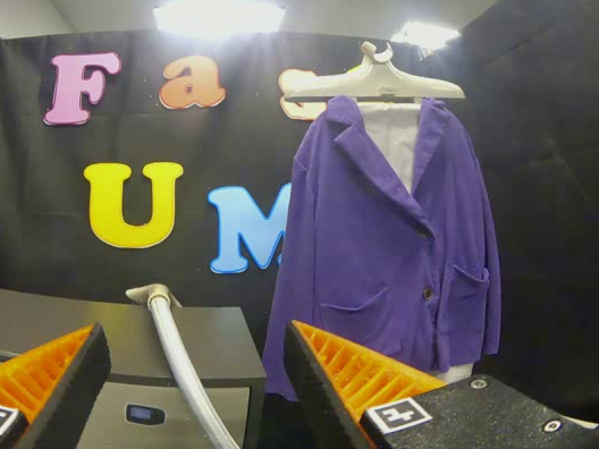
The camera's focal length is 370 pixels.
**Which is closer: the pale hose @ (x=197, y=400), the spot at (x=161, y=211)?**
the pale hose @ (x=197, y=400)

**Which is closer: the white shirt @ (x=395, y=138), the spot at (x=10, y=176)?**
the white shirt @ (x=395, y=138)

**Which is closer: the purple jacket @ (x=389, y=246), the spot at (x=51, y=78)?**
the purple jacket @ (x=389, y=246)

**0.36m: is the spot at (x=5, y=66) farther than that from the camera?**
yep

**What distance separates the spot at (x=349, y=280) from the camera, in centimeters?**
61.8cm

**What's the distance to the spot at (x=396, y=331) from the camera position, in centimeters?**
61.6cm

